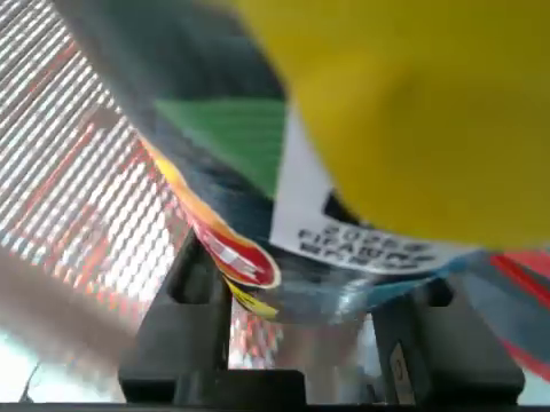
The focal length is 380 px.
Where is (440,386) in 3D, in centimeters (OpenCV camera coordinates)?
(3.0, 3.3, 7.0)

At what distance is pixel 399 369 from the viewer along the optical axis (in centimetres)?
8.3

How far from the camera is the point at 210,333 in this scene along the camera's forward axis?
77mm

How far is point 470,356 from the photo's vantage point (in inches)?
2.89

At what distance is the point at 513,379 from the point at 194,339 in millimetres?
60

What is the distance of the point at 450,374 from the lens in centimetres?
7.0

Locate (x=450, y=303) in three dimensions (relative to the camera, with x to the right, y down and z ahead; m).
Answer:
(0.038, 0.021, 0.083)

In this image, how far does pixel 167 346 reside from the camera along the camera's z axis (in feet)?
0.24

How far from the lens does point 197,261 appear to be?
0.09m

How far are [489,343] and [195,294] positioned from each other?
0.06 meters

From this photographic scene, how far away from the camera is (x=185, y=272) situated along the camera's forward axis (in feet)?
0.29

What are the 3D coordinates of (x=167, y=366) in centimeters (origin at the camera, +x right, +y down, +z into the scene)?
(-2.0, 3.0, 7.0)

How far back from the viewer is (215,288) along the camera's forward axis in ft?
0.28

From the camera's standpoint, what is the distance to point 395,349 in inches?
3.37

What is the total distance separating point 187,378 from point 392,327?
47 mm
